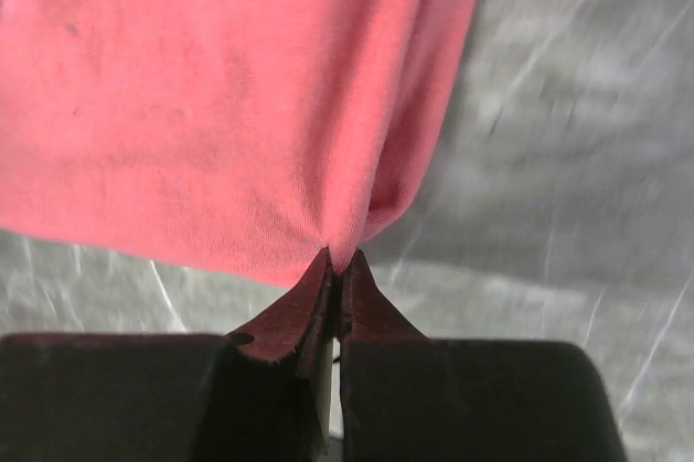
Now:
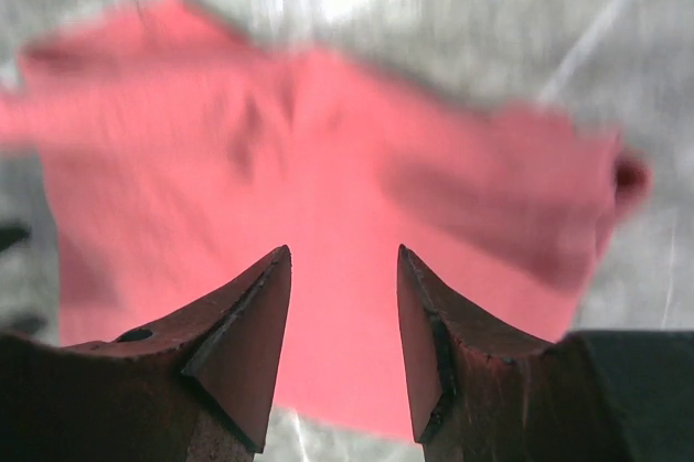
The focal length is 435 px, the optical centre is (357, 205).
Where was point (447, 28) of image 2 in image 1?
out of view
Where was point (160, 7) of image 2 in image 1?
out of view
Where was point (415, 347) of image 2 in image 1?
on the gripper
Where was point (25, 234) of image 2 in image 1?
out of view
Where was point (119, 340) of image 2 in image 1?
on the gripper
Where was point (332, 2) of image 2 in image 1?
out of view
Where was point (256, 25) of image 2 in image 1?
out of view
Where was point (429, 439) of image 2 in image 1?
on the gripper
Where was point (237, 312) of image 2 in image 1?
on the gripper
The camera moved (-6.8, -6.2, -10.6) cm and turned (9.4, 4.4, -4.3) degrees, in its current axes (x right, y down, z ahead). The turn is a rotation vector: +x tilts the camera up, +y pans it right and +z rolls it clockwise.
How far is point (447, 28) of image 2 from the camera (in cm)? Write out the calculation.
In image 1: out of view, so can't triangulate
Depth by eye ≈ 19.1 cm
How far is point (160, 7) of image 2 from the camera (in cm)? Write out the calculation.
In image 1: out of view, so can't triangulate
Depth by eye ≈ 21.4 cm
